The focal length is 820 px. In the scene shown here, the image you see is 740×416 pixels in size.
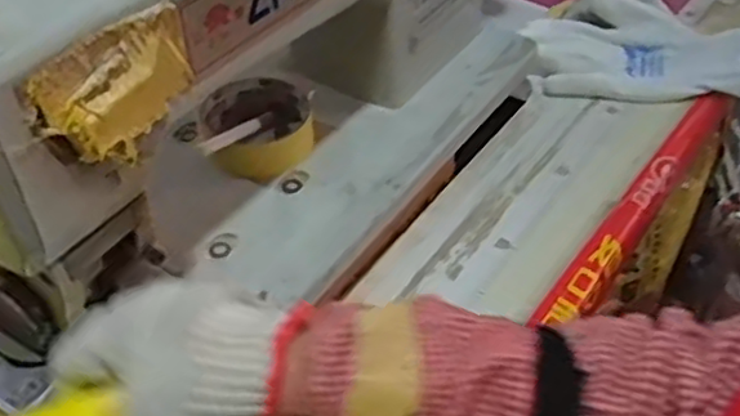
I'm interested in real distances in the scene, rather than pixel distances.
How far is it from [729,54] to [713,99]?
4.3 centimetres

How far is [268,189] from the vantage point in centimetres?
58.7

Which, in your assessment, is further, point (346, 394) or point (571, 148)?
point (571, 148)

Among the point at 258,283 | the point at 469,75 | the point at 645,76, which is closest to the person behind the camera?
the point at 258,283

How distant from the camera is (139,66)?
401 mm

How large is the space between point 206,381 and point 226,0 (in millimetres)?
210

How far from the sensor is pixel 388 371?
0.351m

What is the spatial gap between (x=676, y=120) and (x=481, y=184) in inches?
8.63

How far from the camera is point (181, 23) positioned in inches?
16.68

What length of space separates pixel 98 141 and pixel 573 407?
248 mm

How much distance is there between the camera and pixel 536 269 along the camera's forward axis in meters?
0.615

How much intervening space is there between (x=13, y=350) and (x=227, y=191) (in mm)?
167

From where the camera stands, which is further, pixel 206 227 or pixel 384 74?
pixel 384 74

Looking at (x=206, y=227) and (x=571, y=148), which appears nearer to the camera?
(x=206, y=227)

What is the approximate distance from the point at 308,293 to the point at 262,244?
5.0 centimetres

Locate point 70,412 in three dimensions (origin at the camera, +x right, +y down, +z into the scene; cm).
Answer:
(-12.9, 8.8, 36.0)

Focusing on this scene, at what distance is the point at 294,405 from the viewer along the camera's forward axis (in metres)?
0.347

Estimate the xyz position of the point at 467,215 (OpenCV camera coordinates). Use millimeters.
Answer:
(76, 6, 642)

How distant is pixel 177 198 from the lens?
1.799ft

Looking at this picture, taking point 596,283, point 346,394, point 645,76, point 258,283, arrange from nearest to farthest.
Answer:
1. point 346,394
2. point 258,283
3. point 596,283
4. point 645,76

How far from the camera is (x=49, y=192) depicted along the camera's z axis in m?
0.396

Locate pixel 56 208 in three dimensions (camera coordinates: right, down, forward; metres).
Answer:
(-0.151, 0.000, 0.405)

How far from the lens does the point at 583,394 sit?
1.163 ft
